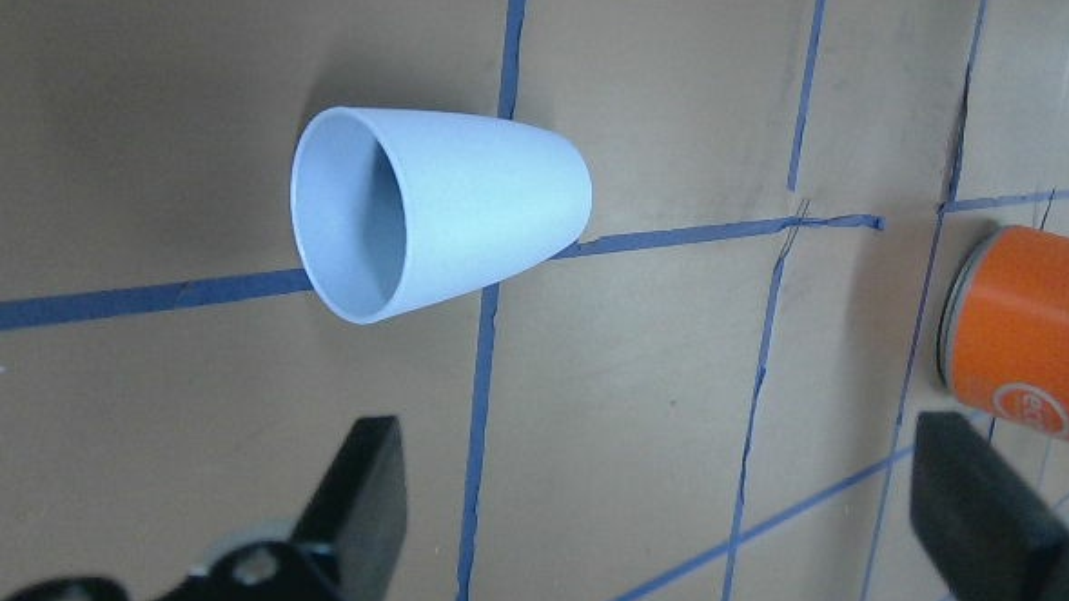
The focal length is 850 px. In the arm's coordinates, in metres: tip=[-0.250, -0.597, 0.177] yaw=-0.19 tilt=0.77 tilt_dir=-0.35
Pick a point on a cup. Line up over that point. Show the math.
Cup: pixel (441, 215)
Going straight down, the gripper lands at: (219, 200)
Error right in the picture ≈ 0.047 m
Error up in the picture ≈ 0.001 m
Picture right, in the arm's axes = (cos(yaw), sin(yaw)) = (cos(-0.19), sin(-0.19)) = (0.982, -0.189)
Picture up, in the arm's axes = (-sin(yaw), cos(yaw)) = (0.189, 0.982)
Move = error right * picture right + error up * picture up = 0.047 * (0.982, -0.189) + 0.001 * (0.189, 0.982) = (0.046, -0.008) m
Goal = tip + move = (-0.250, -0.597) + (0.046, -0.008) = (-0.204, -0.605) m
Distance to move = sqrt(0.046^2 + (-0.008)^2) = 0.047 m
Lined up to begin with (within 0.02 m)? 0.047 >= 0.02, so no
